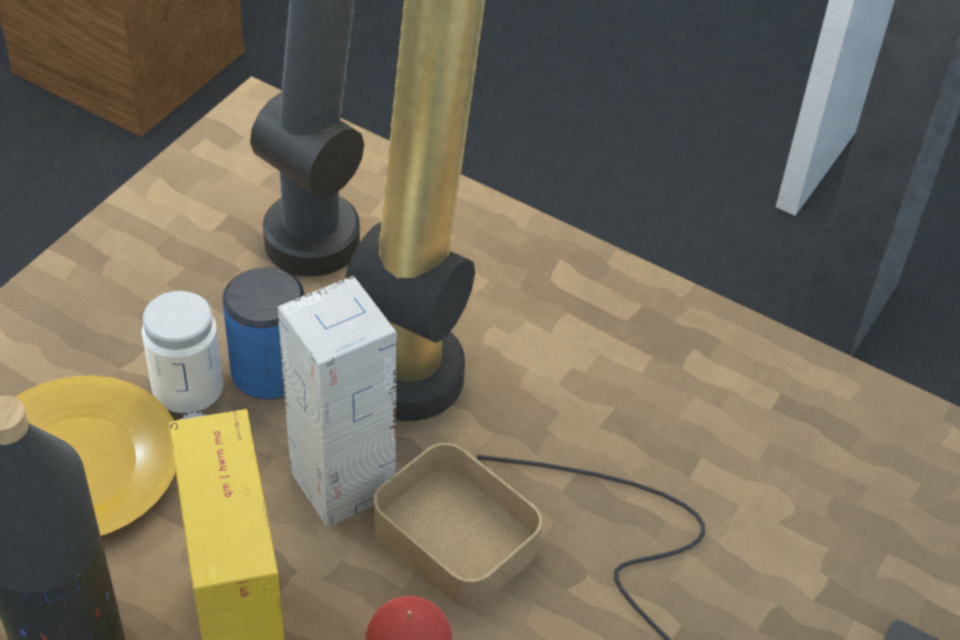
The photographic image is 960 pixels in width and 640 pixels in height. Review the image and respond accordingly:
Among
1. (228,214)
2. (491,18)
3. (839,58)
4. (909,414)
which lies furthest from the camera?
(491,18)

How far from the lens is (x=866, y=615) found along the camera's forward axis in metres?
1.34

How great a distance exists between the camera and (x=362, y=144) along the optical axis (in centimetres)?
150.0

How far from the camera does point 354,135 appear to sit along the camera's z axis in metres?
1.48

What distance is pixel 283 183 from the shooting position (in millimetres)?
1519

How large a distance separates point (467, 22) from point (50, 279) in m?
0.59

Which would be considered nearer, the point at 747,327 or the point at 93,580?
the point at 93,580

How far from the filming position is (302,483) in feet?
4.56

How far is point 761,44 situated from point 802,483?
1735mm

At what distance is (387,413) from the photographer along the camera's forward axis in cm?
130.3

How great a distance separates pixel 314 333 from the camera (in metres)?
1.23

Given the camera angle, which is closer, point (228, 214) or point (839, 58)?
point (228, 214)

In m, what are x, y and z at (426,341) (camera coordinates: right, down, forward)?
(-0.048, 0.019, 1.408)

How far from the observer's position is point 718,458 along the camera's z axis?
1.44 m

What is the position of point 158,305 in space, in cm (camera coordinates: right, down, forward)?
(-28.8, -1.3, 139.7)

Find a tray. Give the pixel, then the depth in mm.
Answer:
[457, 524], 1377 mm

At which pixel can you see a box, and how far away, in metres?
[339, 397], 1.250 metres

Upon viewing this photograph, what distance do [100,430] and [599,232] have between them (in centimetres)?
135.5

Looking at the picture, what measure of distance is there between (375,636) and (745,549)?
0.35 metres
